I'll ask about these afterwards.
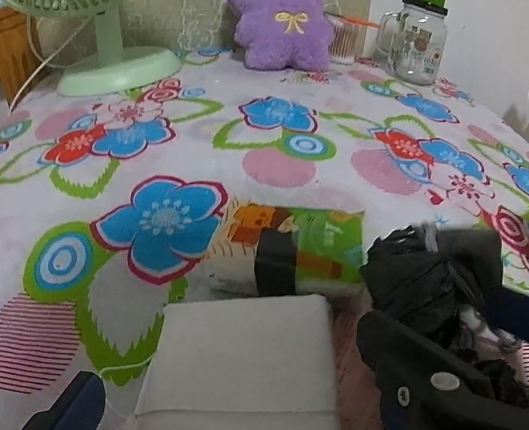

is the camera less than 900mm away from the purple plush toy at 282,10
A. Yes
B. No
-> A. Yes
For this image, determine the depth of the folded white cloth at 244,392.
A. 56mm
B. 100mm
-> B. 100mm
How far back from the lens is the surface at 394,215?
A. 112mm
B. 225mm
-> B. 225mm
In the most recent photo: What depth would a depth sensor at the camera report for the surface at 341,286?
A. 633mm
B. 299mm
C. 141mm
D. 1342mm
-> C. 141mm
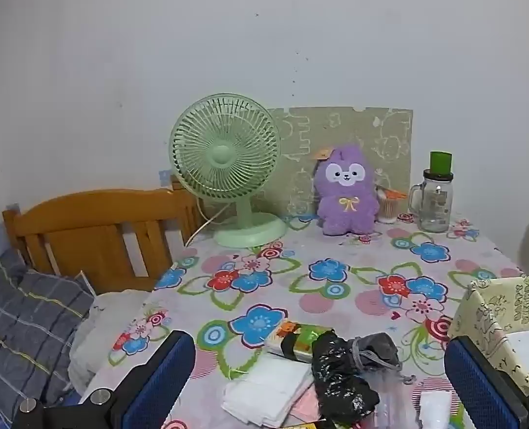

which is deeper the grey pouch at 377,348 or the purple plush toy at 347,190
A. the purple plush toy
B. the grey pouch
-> A. the purple plush toy
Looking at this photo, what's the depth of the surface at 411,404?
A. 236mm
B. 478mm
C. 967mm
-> A. 236mm
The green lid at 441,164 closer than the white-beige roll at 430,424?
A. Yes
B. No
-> B. No
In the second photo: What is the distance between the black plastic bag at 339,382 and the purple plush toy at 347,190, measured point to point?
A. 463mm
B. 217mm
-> A. 463mm
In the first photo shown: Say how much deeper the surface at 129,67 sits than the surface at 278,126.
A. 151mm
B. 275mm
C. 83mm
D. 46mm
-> C. 83mm
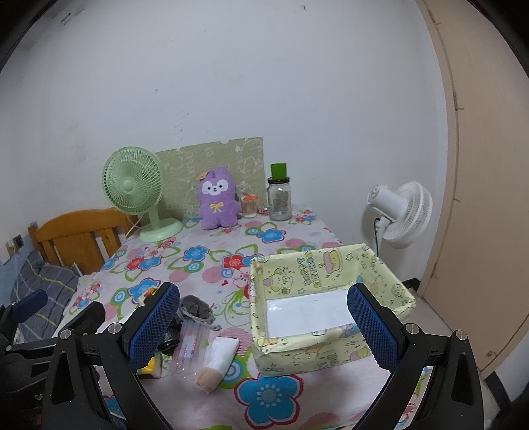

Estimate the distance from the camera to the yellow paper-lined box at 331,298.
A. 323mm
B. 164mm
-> A. 323mm
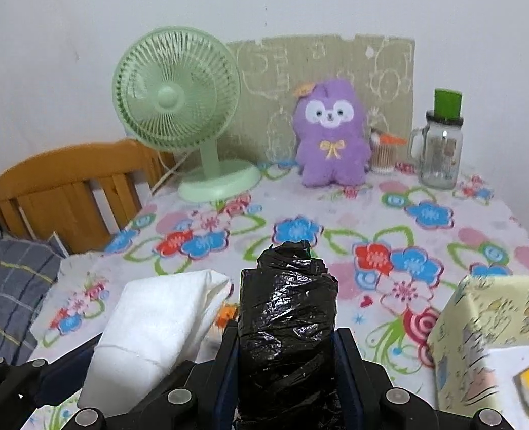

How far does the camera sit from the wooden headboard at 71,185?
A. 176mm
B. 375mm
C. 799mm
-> C. 799mm
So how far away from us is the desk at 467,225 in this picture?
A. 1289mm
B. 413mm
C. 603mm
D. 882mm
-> B. 413mm
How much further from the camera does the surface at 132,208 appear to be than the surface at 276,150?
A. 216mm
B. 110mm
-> B. 110mm
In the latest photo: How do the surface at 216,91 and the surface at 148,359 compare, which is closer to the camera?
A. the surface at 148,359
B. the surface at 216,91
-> A. the surface at 148,359
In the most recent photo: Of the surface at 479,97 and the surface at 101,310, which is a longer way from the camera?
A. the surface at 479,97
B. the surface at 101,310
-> A. the surface at 479,97
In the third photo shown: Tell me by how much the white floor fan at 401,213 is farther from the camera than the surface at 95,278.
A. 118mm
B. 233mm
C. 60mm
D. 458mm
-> B. 233mm
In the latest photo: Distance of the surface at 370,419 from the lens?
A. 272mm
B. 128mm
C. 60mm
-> C. 60mm
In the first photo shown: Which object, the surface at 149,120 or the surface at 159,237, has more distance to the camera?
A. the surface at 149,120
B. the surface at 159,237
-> A. the surface at 149,120
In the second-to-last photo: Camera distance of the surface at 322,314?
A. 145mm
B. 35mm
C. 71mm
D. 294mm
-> D. 294mm
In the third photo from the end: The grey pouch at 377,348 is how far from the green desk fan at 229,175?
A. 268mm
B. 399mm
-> B. 399mm
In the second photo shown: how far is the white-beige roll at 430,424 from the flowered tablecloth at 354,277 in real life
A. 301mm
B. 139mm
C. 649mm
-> A. 301mm
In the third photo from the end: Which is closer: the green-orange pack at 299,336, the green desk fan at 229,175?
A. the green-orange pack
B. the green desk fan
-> A. the green-orange pack
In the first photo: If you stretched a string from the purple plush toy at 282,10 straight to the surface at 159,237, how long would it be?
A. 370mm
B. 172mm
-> A. 370mm
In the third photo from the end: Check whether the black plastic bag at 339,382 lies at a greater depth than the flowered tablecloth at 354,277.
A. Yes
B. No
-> B. No
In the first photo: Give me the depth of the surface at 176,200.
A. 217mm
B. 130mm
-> A. 217mm
